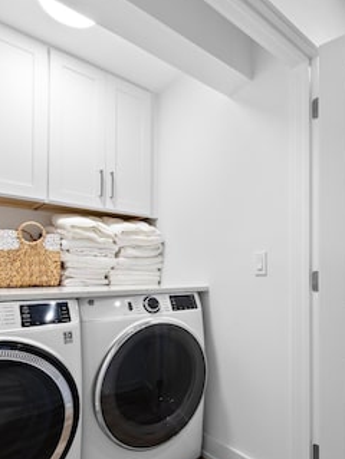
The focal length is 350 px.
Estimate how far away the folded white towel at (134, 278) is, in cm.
207.6
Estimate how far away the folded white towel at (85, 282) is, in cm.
187.6
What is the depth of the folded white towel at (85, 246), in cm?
190.0
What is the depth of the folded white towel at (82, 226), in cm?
188.2
